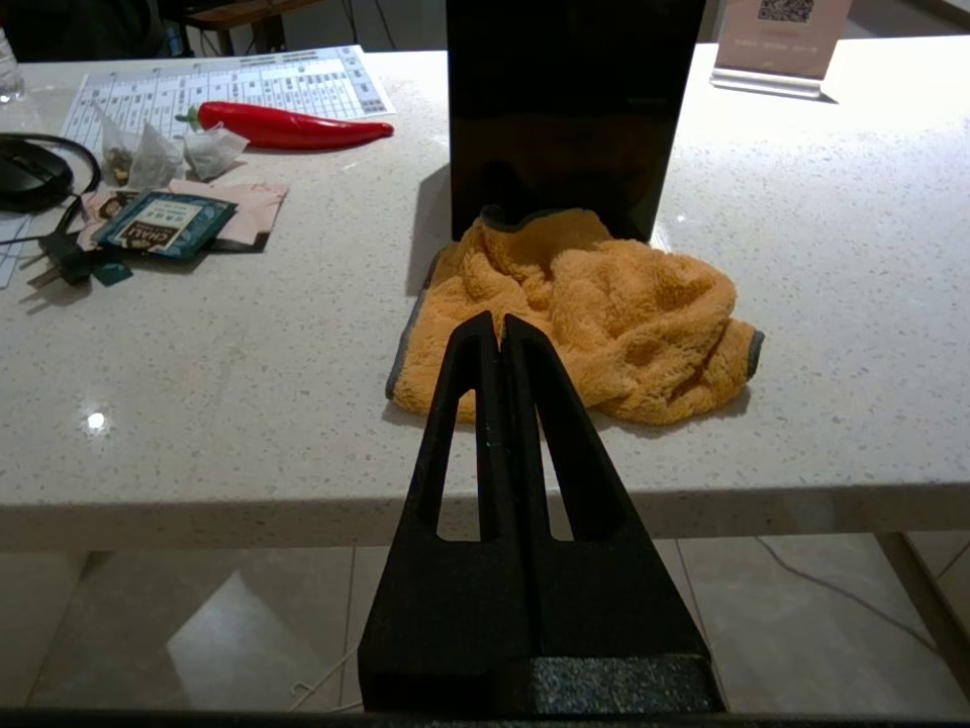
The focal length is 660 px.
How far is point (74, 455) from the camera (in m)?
0.32
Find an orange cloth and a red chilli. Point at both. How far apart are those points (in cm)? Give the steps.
Orange cloth: pixel (592, 324), depth ≈ 35.2 cm
Red chilli: pixel (289, 125), depth ≈ 55.1 cm
Gap in the image plane ≈ 27.6 cm
Depth gap = 55.1 − 35.2 = 19.9 cm
Straight-line distance = √(gap in the image plane² + depth gap²) = √(27.6² + 19.9²) = 34.0 cm
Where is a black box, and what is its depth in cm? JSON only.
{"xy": [572, 101], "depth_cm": 37.5}
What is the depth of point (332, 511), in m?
0.30
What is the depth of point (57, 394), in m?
0.35
